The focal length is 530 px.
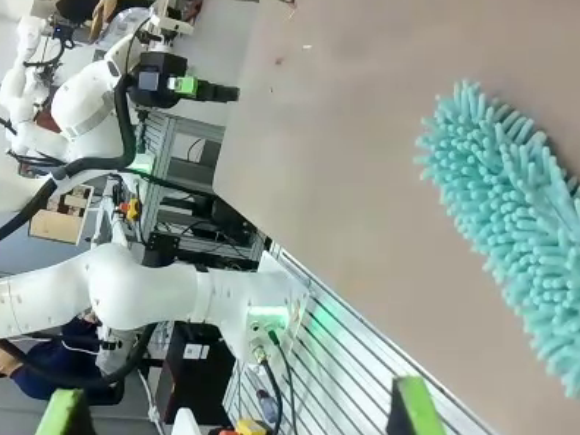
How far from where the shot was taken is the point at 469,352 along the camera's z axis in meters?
0.464

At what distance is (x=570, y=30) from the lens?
40.7 centimetres

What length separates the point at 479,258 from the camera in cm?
47.7

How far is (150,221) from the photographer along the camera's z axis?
8.029 feet

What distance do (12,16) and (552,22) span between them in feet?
22.457

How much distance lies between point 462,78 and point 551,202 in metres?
0.191

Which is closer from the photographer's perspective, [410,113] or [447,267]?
[447,267]

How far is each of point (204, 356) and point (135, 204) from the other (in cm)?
79.9

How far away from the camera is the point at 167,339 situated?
2.762m

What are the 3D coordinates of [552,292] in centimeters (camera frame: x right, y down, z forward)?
(20.3, 5.4, 36.9)

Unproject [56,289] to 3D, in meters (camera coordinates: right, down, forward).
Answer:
(-0.400, 0.122, 0.842)

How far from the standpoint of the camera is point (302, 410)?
0.925 m

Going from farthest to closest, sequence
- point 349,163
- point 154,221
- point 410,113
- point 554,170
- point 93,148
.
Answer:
point 154,221 > point 93,148 > point 349,163 > point 410,113 > point 554,170

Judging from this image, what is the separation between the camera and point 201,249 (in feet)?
8.483

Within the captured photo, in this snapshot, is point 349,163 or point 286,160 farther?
point 286,160

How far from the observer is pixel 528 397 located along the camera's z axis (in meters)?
0.394

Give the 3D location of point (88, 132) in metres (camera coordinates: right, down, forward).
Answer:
(-0.338, -0.148, 0.845)

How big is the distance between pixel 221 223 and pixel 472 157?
241.9 cm

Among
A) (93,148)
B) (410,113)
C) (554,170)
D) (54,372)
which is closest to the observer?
(554,170)

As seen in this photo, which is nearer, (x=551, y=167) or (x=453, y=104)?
(x=551, y=167)

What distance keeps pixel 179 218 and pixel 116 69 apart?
2.239 metres

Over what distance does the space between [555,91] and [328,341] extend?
1.995 ft

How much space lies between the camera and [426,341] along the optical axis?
51.5 cm
